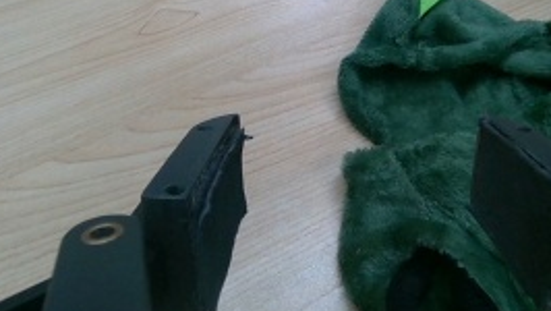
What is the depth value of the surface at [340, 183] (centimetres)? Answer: 18.5cm.
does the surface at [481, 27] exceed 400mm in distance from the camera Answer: Nope.
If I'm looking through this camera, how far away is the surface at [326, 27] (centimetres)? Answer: 22.7cm.
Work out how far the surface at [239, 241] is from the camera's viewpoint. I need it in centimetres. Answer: 17.3cm.
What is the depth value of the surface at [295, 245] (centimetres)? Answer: 17.2cm.
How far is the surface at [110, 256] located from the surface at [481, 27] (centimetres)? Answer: 19.1cm.
